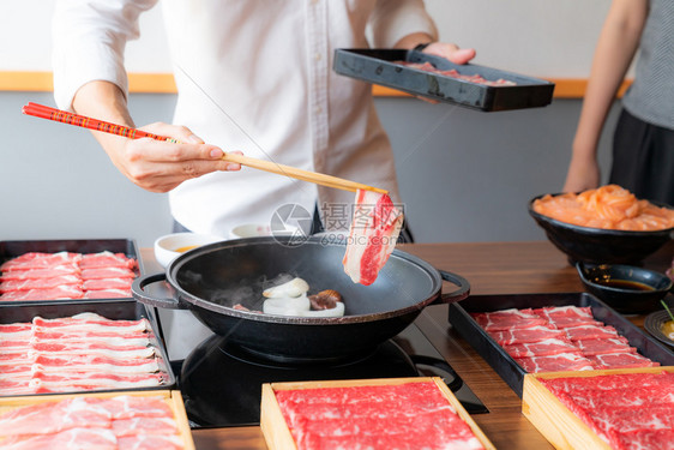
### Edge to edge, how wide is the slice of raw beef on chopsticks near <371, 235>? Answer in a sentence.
It measures about 5cm.

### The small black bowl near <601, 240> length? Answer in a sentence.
I'd say 19cm.

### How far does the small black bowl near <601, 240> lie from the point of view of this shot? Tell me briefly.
138cm or so.

